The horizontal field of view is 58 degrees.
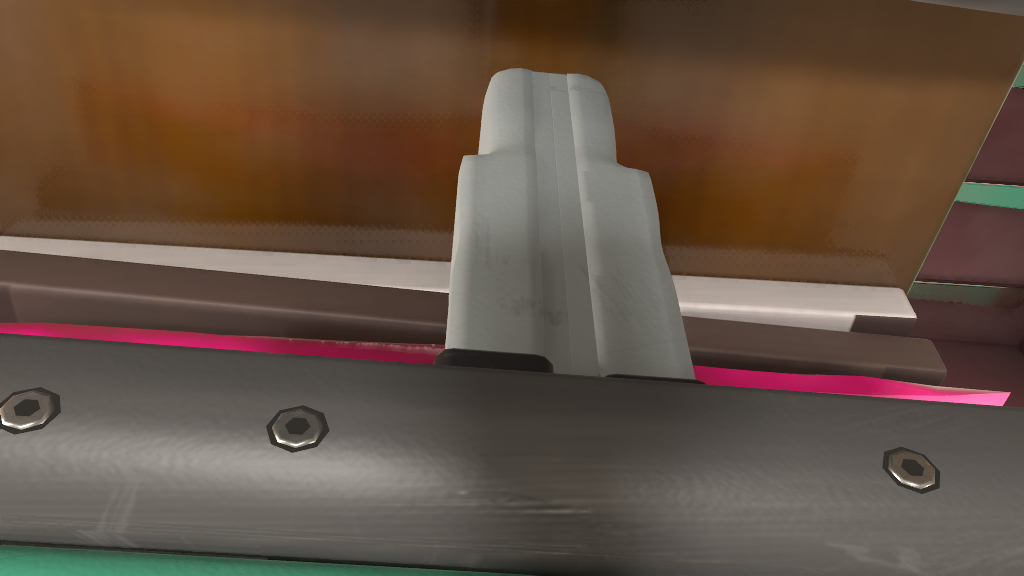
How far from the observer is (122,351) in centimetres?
7.7

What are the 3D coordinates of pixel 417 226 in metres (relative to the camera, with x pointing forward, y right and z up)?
(0.196, -0.020, 0.013)

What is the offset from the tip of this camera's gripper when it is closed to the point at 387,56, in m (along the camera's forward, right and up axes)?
(0.009, -0.028, 0.014)

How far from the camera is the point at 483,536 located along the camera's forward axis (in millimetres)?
67

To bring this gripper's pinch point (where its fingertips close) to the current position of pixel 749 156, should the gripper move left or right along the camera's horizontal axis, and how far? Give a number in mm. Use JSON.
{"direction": "right", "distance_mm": 43}

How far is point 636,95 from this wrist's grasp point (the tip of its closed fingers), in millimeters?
25

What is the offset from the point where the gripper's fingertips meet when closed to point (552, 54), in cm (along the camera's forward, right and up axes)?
(0.9, 0.2, 1.4)

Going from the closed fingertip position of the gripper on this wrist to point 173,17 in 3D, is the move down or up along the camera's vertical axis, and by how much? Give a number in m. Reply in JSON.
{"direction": "up", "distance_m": 0.020}

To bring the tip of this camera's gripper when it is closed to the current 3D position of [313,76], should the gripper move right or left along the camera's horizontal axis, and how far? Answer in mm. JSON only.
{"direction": "left", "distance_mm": 43}

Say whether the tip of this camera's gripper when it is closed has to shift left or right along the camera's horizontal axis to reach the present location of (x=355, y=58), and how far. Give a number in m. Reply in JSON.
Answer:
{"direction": "left", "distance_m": 0.034}

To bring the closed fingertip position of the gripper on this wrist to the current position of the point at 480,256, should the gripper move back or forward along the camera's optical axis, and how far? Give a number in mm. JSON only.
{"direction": "back", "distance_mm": 49}

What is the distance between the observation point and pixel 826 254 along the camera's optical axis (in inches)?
7.94

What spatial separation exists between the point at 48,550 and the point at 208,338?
0.105 metres

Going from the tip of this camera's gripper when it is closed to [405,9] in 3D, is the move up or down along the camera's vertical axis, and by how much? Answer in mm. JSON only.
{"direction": "up", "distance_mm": 21}

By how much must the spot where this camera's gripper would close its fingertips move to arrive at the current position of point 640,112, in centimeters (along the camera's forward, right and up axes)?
(1.7, 2.0, 0.5)

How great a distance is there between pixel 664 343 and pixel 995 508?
0.127 feet

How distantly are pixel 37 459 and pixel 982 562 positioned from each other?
71mm

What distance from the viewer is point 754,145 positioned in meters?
0.184

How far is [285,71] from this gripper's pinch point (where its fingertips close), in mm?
51

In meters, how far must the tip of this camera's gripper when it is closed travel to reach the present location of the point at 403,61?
0.030
